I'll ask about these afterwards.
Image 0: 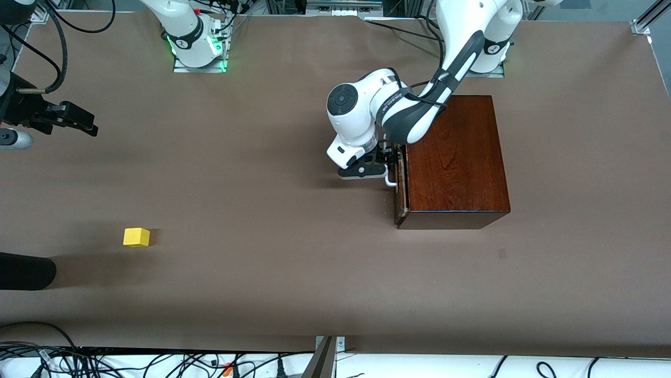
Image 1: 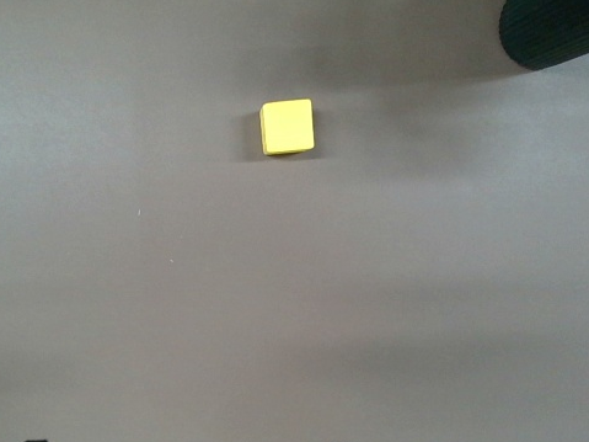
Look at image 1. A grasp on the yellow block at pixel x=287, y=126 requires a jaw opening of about 2.2 inches.
